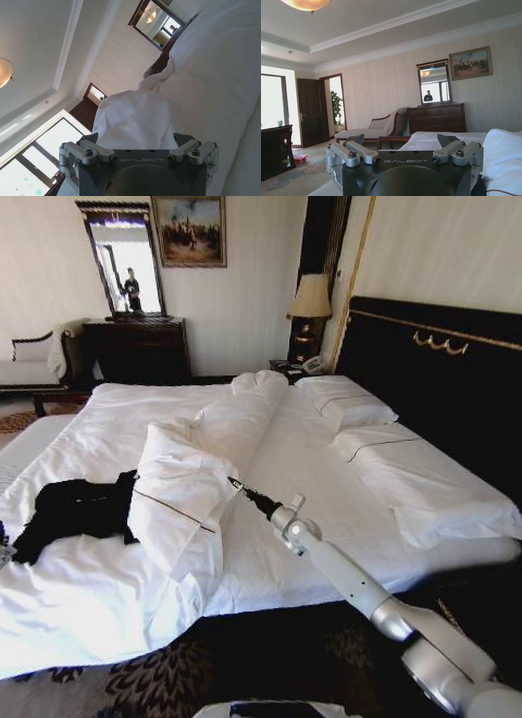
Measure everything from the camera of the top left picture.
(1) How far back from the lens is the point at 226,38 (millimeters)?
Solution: 430 millimeters
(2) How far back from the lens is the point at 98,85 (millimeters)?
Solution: 4979 millimeters
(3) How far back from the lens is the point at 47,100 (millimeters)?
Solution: 4309 millimeters
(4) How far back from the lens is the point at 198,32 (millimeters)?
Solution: 563 millimeters
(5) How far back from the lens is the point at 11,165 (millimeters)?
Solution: 4328 millimeters
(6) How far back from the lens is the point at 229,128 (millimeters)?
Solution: 302 millimeters
